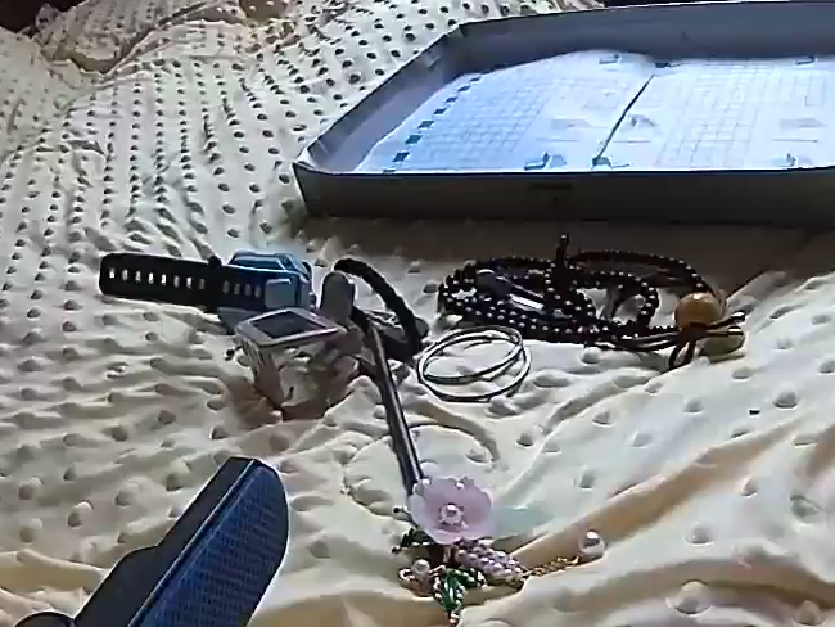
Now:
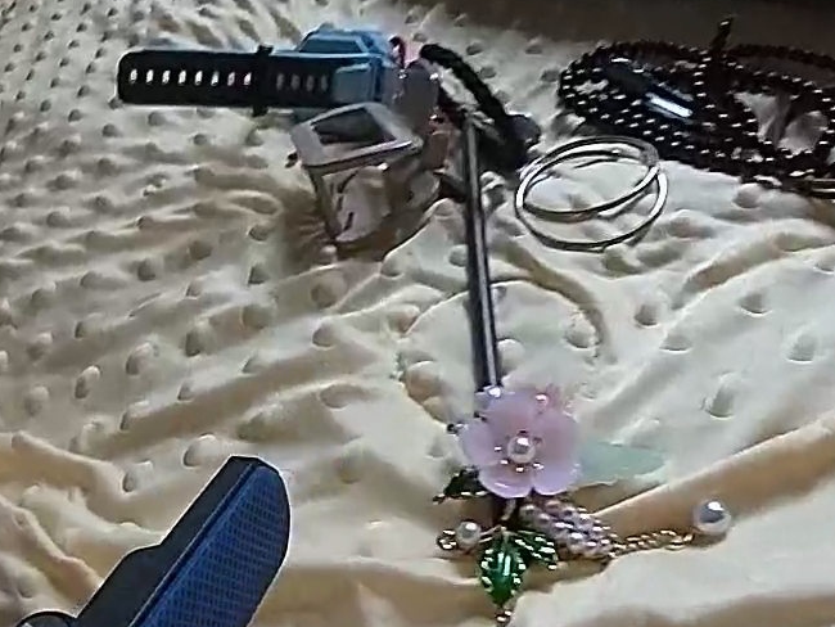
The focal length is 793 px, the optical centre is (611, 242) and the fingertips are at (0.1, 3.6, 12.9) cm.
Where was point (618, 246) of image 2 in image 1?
[499, 397]
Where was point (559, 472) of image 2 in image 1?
[480, 527]
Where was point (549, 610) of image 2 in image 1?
[485, 611]
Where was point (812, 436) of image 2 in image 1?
[654, 484]
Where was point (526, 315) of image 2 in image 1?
[437, 446]
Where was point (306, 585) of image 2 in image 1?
[303, 615]
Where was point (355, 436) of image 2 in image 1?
[322, 527]
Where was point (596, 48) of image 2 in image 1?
[465, 265]
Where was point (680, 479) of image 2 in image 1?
[567, 523]
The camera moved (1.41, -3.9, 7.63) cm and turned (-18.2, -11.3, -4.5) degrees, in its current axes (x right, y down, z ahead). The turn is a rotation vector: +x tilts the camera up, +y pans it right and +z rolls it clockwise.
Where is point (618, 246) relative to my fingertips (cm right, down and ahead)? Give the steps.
Same point in image 1: (499, 397)
Lens distortion: small
Without the rotation = (499, 397) rotated by (18.2, 11.3, 4.5) degrees = (656, 139)
Disparity in y = 139 - 246 = -107 px
Pixels from centre = 139 - 242 = -103 px
Depth = (focal length * move down - pixels from centre * move ahead) / disparity = (793 * (-3.9) - (-103) * 7.63) / (-107) = (-3092.7 - (-785.89)) / (-107) = -2306.81 / (-107) = 21.6 cm
Right of the camera = (x - centre x) * depth / focal length = (618 - 611) * 21.6 / 793 = 0.2 cm
Down from the camera = (y - centre y) * depth / focal length = (246 - 242) * 21.6 / 793 = 0.1 cm
Offset = (right, down, depth) - fingertips = (0.2, 0.1, 21.6) - (0.1, 3.6, 12.9) = (0.1, -3.5, 8.7) cm
Between the fingers? no
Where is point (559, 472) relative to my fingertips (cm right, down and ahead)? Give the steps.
Same point in image 1: (480, 527)
Lens distortion: significant, but it mostly cancels in the depth
Without the rotation = (480, 527) rotated by (18.2, 11.3, 4.5) degrees = (631, 257)
Disparity in y = 257 - 472 = -215 px
Pixels from centre = 257 - 242 = 15 px
Depth = (focal length * move down - pixels from centre * move ahead) / disparity = (793 * (-3.9) - 15 * 7.63) / (-215) = (-3092.7 - 114.45) / (-215) = -3207.15 / (-215) = 14.9 cm
Right of the camera ≈ -1.0 cm
Down from the camera ≈ 4.5 cm
Offset = (right, down, depth) - fingertips = (-1.0, 4.5, 14.9) - (0.1, 3.6, 12.9) = (-1.1, 0.9, 2.0) cm
Between the fingers? no
